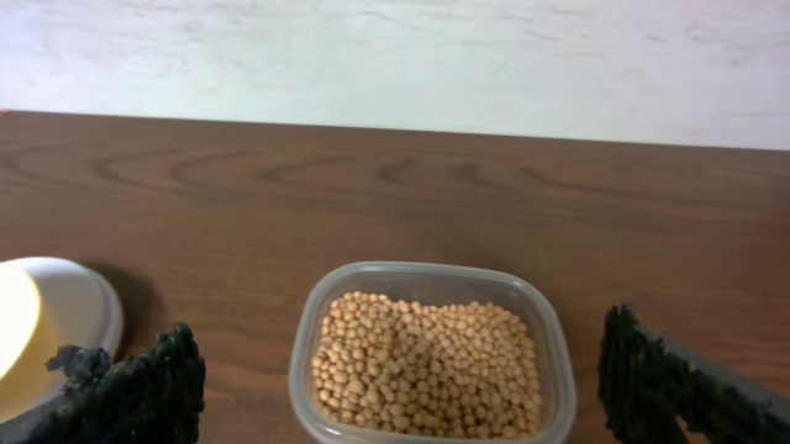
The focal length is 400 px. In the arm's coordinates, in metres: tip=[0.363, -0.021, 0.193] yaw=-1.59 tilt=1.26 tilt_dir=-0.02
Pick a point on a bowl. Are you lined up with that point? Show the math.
Bowl: pixel (435, 284)
Where the gripper would land, going straight down: below the image
Offset right in the image: about 0.031 m
Offset up in the image: about 0.128 m
Image right, in the arm's axes = (cos(yaw), sin(yaw)) = (cos(-1.59), sin(-1.59)) = (-0.019, -1.000)
Image up, in the arm's axes = (-sin(yaw), cos(yaw)) = (1.000, -0.019)
Move = offset right * image right + offset up * image up = 0.031 * (-0.019, -1.000) + 0.128 * (1.000, -0.019) = (0.127, -0.033) m
New position = tip + move = (0.363, -0.021) + (0.127, -0.033) = (0.490, -0.054) m
Distance to move = sqrt(0.127^2 + (-0.033)^2) = 0.131 m
Lined up (within 0.02 m)? 0.131 >= 0.02, so no
